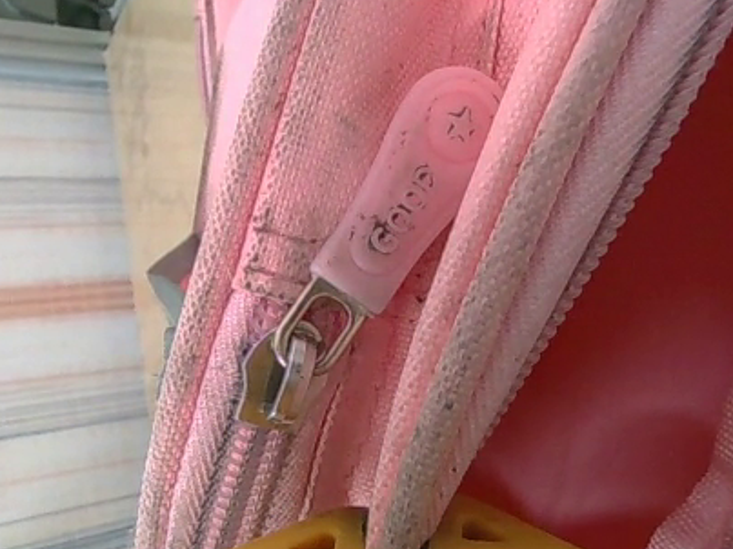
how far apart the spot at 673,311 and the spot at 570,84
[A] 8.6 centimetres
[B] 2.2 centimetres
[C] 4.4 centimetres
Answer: C
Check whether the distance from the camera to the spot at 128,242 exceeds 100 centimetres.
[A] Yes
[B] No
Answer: B
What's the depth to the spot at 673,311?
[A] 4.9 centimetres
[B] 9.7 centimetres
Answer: B
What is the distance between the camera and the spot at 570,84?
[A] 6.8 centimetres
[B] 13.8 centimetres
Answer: A
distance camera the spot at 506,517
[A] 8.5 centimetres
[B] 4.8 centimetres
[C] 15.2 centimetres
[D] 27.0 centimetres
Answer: A
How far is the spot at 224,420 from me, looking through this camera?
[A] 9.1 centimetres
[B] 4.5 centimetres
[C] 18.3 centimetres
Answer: A
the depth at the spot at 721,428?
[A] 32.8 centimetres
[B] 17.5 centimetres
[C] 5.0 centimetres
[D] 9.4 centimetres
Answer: D
